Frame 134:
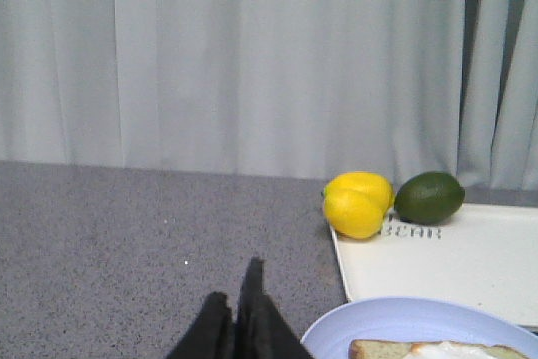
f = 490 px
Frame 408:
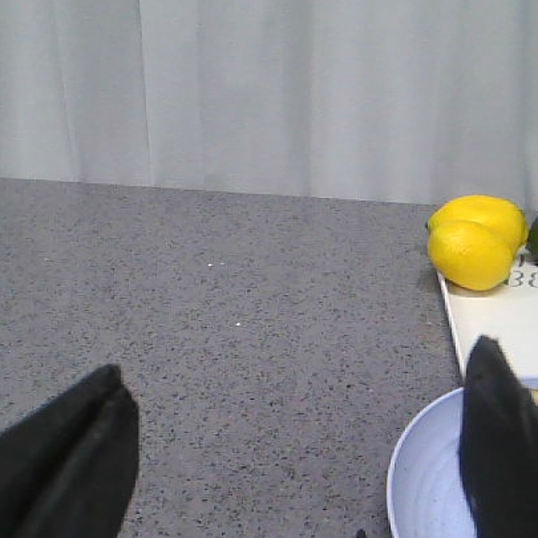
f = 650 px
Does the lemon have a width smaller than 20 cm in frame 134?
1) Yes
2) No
1
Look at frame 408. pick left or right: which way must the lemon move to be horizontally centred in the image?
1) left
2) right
1
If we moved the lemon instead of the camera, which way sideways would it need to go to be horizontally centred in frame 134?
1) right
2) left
2
